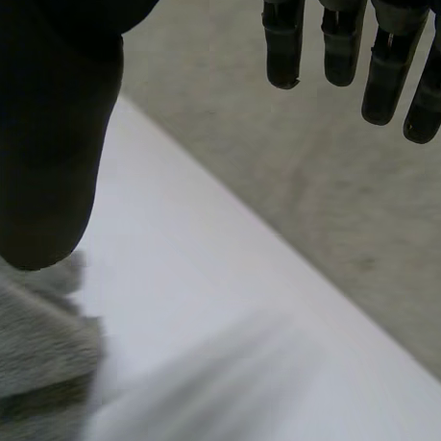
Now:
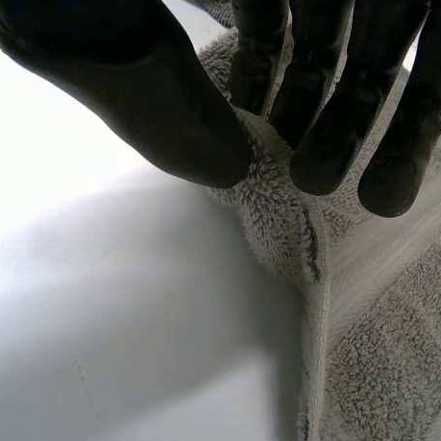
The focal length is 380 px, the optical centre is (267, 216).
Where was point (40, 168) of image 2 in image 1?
out of view
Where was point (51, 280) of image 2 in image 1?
out of view
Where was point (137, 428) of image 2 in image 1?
out of view
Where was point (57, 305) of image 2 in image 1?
out of view
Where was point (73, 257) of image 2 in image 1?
out of view
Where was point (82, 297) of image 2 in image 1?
out of view
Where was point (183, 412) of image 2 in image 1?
out of view
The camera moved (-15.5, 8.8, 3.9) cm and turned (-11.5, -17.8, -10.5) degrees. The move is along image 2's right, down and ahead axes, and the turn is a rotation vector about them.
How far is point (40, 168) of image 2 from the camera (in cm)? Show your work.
Same point in image 1: out of view, so can't triangulate
Depth by eye ~ 20.0 cm
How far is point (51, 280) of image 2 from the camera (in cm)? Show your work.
Same point in image 1: out of view, so can't triangulate
Depth by eye ~ 17.6 cm
